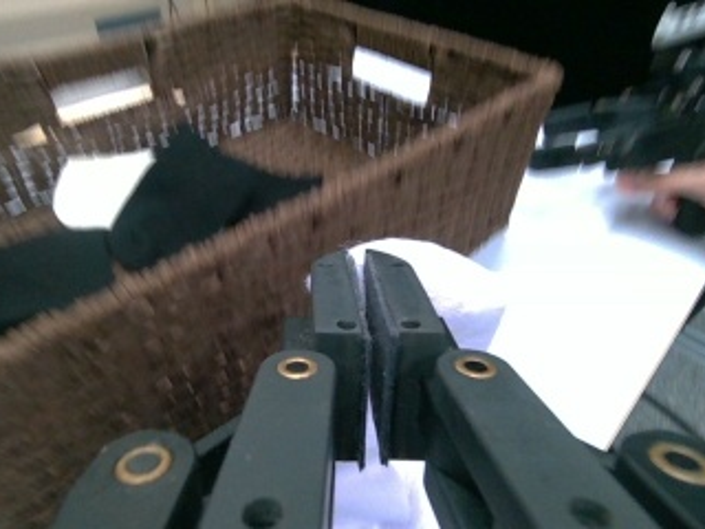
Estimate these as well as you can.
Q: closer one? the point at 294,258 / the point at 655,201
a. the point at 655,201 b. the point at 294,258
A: b
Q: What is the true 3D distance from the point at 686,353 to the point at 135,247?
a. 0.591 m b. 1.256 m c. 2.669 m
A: b
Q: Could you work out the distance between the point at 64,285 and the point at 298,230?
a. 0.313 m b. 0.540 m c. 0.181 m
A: c
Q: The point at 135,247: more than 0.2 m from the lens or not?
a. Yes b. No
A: a
